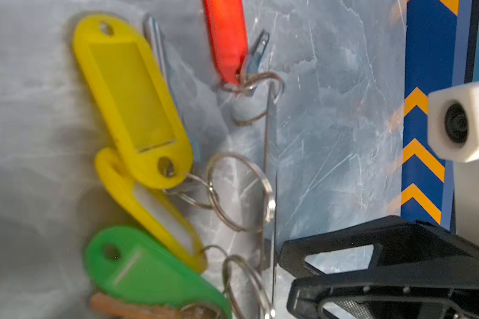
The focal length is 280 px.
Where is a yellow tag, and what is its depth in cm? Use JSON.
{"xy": [113, 51], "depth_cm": 8.0}
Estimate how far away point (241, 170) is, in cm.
13.6
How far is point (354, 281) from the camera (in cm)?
12.1
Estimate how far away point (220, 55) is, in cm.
11.5
